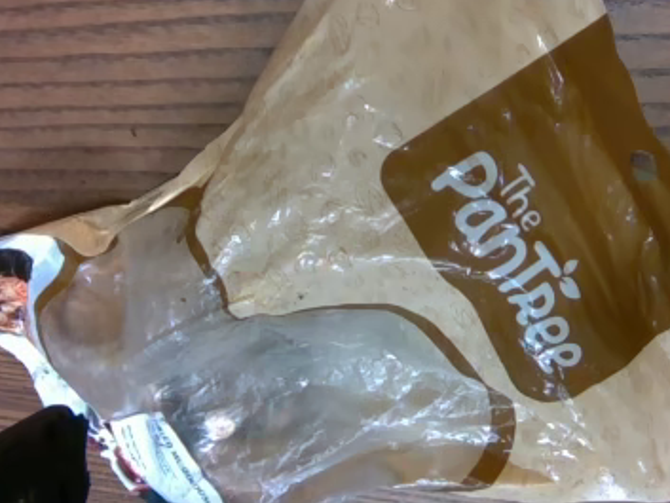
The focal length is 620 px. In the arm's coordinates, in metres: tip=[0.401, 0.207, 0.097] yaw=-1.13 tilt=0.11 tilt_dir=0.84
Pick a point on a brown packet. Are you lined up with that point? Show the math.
Brown packet: pixel (414, 300)
Where the gripper would land: (421, 304)
Error right in the image ~ -0.002 m
Error up in the image ~ 0.000 m
Image right, in the arm's axes = (cos(yaw), sin(yaw)) = (cos(-1.13), sin(-1.13)) = (0.427, -0.904)
Image up, in the arm's axes = (-sin(yaw), cos(yaw)) = (0.904, 0.427)
Move = error right * image right + error up * image up = -0.002 * (0.427, -0.904) + 0.000 * (0.904, 0.427) = (-0.001, 0.002) m
Goal = tip + move = (0.401, 0.207) + (-0.001, 0.002) = (0.400, 0.209) m
Distance to move = sqrt((-0.001)**2 + 0.002**2) = 0.002 m
Lined up (within 0.02 m)? 0.002 < 0.02, so yes
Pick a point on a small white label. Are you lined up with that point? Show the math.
Small white label: pixel (154, 452)
Where the gripper would land: (421, 304)
Error right in the image ~ -0.083 m
Error up in the image ~ -0.065 m
Image right, in the arm's axes = (cos(yaw), sin(yaw)) = (cos(-1.13), sin(-1.13)) = (0.427, -0.904)
Image up, in the arm's axes = (-sin(yaw), cos(yaw)) = (0.904, 0.427)
Move = error right * image right + error up * image up = -0.083 * (0.427, -0.904) + (-0.065) * (0.904, 0.427) = (-0.094, 0.047) m
Goal = tip + move = (0.401, 0.207) + (-0.094, 0.047) = (0.307, 0.254) m
Distance to move = sqrt((-0.094)**2 + 0.047**2) = 0.105 m
Lined up (within 0.02 m)? 0.105 >= 0.02, so no
